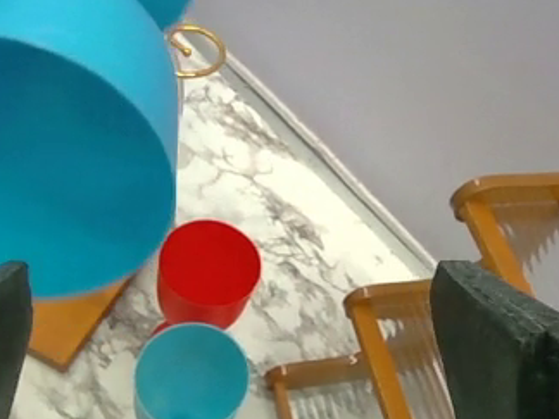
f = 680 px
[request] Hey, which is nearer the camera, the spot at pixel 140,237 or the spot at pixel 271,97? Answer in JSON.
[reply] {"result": "spot at pixel 140,237"}
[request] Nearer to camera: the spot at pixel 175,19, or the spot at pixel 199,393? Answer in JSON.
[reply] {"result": "spot at pixel 175,19"}
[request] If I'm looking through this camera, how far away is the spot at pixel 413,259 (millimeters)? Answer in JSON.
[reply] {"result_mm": 819}
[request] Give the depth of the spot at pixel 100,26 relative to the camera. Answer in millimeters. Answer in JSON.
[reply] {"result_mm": 171}
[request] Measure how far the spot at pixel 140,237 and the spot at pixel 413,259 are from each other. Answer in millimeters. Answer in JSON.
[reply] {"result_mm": 667}
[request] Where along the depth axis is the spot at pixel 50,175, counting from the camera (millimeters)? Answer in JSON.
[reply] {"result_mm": 196}
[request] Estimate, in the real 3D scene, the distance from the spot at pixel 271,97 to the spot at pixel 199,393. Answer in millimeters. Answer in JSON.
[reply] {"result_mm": 497}
